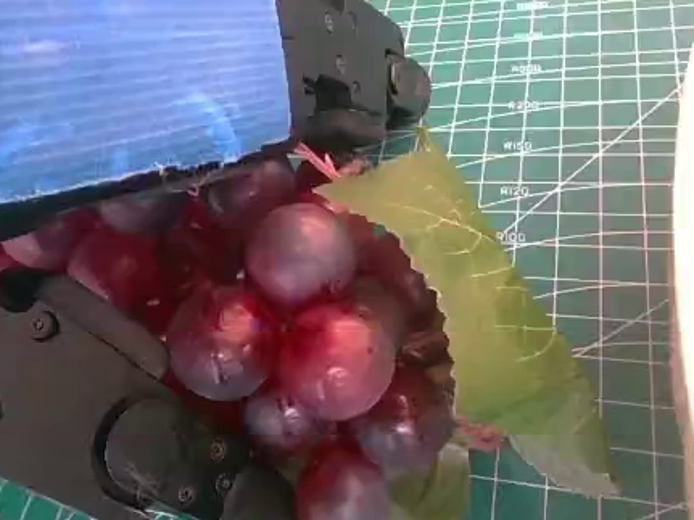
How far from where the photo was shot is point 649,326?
0.143 m

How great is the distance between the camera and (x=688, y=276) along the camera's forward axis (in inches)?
3.00

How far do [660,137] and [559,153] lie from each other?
0.084 ft

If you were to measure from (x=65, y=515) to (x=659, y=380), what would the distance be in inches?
5.35

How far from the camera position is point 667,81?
0.185 m

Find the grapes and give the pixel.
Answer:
(292,340)

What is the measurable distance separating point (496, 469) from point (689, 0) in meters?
0.161

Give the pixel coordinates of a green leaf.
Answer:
[469,297]

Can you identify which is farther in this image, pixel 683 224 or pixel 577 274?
pixel 577 274

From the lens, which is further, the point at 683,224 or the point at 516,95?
the point at 516,95

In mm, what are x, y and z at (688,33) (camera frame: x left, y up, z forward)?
(-100, 67, 195)

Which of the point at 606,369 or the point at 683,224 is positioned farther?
the point at 606,369

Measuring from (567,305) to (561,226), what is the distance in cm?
2.3

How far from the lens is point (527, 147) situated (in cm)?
18.1

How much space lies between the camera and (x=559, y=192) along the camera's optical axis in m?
0.169

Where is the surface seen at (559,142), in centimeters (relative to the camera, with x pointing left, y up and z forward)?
(-5.8, 3.2, 18.0)

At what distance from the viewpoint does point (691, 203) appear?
0.081 metres

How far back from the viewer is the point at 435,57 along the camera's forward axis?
213 millimetres

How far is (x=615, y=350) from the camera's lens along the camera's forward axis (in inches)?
5.54
